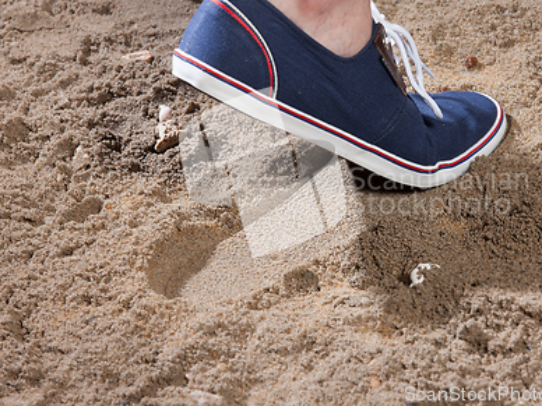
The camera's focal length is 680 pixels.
Compute the depth of the white rubber sole in camera coordinates. Report lengths in inches. Format: JSON

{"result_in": 21.8}

Check the length of the navy blue sneaker. Report lengths in inches. Format: JSON

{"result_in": 10.4}

Would you say the navy blue sneaker is wider than 6 in? Format: JSON

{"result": false}

Tell me the distance from the viewpoint to the navy blue sneaker. Report lengths in inches. Format: JSON

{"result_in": 21.4}

